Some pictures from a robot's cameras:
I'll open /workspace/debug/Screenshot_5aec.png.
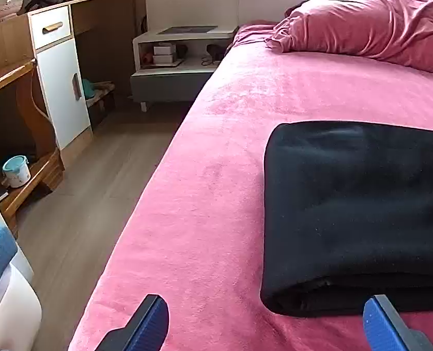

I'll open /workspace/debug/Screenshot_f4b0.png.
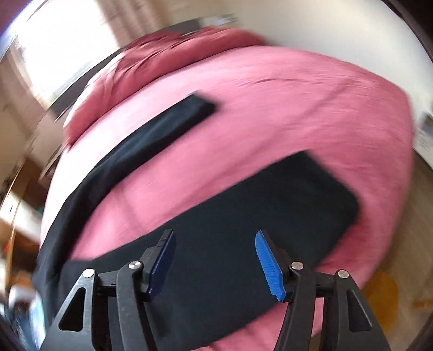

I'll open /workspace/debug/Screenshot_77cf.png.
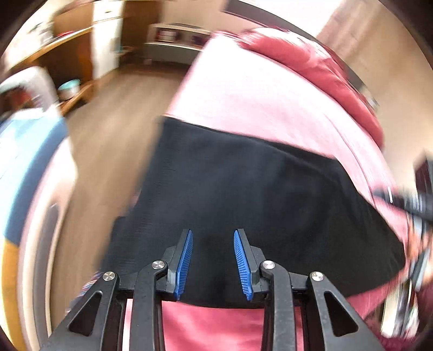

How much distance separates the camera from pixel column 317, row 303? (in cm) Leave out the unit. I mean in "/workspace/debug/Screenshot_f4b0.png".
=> 12.7
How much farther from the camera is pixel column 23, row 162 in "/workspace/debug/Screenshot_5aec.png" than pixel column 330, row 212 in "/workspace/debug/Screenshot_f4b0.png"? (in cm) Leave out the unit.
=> 84.4
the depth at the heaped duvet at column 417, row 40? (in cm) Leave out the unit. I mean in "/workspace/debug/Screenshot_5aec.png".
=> 90.3
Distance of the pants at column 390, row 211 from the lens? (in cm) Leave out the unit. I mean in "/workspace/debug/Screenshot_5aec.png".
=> 26.1
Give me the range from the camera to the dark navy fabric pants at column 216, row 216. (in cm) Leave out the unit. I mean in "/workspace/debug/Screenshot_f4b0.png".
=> 21.8
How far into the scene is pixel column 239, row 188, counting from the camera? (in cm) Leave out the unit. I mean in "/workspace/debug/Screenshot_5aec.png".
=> 41.5
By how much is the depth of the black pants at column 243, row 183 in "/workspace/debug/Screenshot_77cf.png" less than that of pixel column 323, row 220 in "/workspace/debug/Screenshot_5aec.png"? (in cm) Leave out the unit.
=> 8.7
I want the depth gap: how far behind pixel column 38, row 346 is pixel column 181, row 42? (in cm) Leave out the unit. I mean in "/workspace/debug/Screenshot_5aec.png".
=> 105.1
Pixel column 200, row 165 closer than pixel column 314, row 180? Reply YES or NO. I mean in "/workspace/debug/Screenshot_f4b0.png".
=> NO
